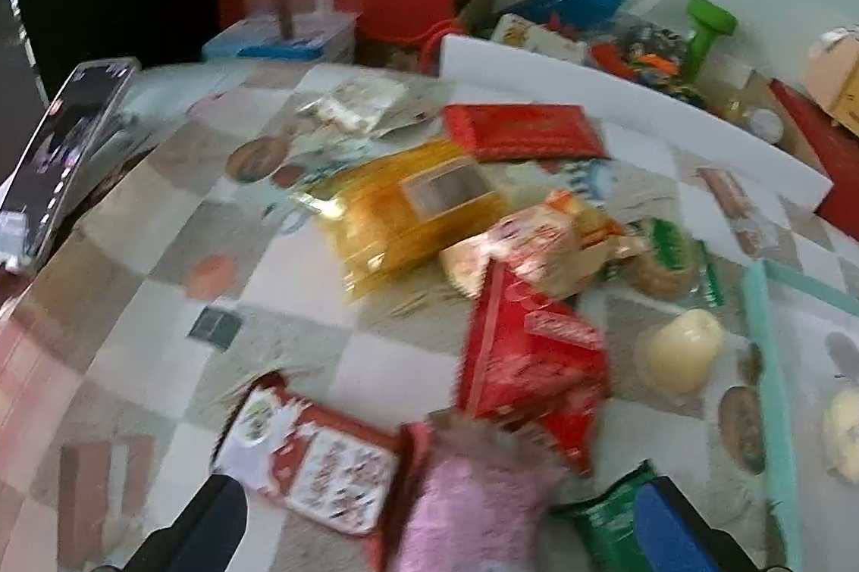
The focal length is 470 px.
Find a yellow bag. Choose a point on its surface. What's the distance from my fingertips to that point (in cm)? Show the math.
Where the fingertips would meet: at (436, 469), depth ~ 13.1 cm
Yellow bag: at (405, 214), depth ~ 20.6 cm
Ahead = object depth - fingertip depth = 20.6 - 13.1 = 7.5 cm
Right of the fingertips ~ -1.4 cm
Down from the fingertips ~ -9.6 cm
Straight-line distance = sqrt(ahead**2 + right**2 + down**2) = sqrt(7.5**2 + (-1.4)**2 + (-9.6)**2) = 12.3 cm
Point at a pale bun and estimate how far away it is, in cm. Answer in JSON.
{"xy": [682, 347], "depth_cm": 20.0}
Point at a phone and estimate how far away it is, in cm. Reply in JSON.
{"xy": [61, 154], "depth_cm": 21.7}
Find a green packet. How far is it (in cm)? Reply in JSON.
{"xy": [629, 563], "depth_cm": 14.7}
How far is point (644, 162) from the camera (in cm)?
31.0
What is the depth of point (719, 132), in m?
0.329
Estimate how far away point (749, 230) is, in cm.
29.2
